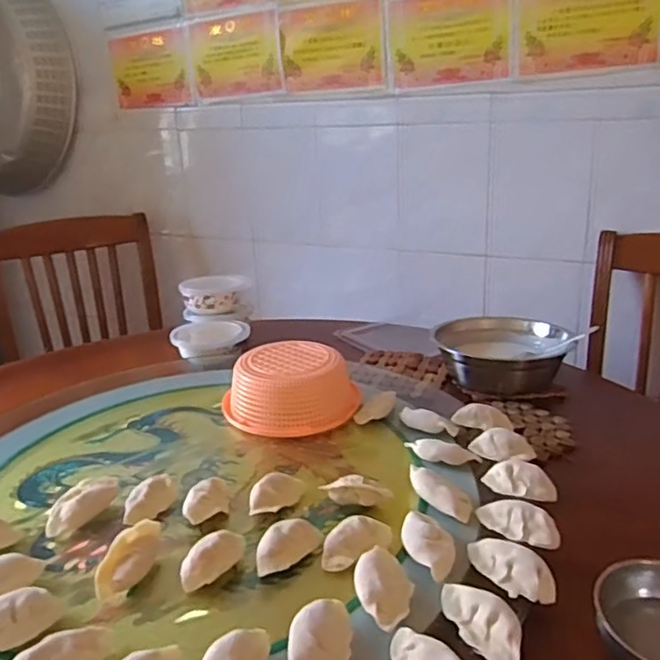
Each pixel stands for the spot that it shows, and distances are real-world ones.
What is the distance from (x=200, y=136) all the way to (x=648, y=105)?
3.347 ft

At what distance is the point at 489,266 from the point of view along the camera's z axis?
134.2 centimetres

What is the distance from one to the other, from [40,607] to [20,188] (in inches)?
61.90

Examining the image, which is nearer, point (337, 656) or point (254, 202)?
point (337, 656)

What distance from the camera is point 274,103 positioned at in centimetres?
144.3

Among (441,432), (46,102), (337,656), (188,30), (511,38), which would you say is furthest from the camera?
(46,102)

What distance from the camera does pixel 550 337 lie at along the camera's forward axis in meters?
0.914

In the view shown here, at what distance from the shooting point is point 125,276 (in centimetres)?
162.4

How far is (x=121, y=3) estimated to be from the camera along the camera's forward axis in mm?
1524

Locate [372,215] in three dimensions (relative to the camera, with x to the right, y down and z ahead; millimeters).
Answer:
(103, -275, 1447)

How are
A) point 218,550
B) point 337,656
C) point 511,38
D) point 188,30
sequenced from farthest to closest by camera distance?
1. point 188,30
2. point 511,38
3. point 218,550
4. point 337,656

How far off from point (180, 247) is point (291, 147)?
44.1 cm

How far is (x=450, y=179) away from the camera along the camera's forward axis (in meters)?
1.342

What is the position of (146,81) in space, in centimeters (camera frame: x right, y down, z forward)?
(-47.2, -64.6, 156.9)

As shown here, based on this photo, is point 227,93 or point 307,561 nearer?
point 307,561

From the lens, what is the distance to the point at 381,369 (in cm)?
97.0

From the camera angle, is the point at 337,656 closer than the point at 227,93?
Yes

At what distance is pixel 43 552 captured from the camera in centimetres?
55.9

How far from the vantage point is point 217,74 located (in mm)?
1468

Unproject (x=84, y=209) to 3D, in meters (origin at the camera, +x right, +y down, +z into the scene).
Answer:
(-0.713, -0.355, 1.779)

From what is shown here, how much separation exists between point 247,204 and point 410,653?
1.290m

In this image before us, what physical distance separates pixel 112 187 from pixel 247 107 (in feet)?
1.691

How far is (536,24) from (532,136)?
20.7cm
